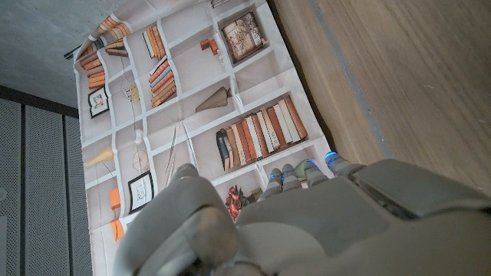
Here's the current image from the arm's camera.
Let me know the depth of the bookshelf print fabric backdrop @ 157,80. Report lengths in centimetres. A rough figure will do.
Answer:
65 centimeters
